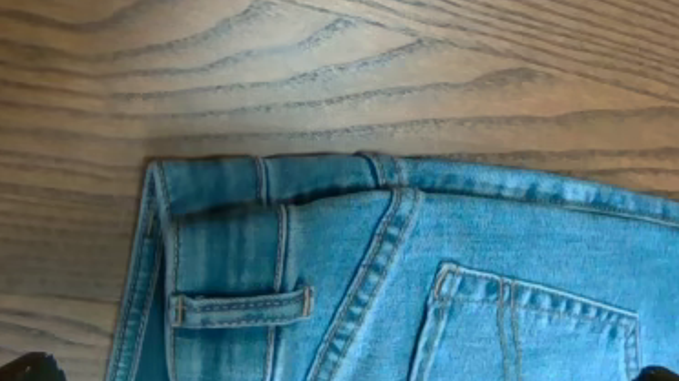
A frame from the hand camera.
Identify the one closer to the camera: the surface at (x=240, y=188) or the surface at (x=606, y=177). The surface at (x=240, y=188)
Identify the one closer to the camera: the surface at (x=39, y=318) or the surface at (x=497, y=358). The surface at (x=39, y=318)
What's the distance between the surface at (x=606, y=177) and the surface at (x=497, y=358)? 97 mm
Distance from the surface at (x=345, y=143) to the surface at (x=39, y=318)? 131 mm
What's the camera's distance to the surface at (x=471, y=73)? 242 mm
What's the depth to the surface at (x=81, y=307)? 221 mm
Distance from the surface at (x=81, y=307) to the surface at (x=471, y=73)? 177 mm
Estimate how far from the lens the surface at (x=345, y=143) is. 235 mm
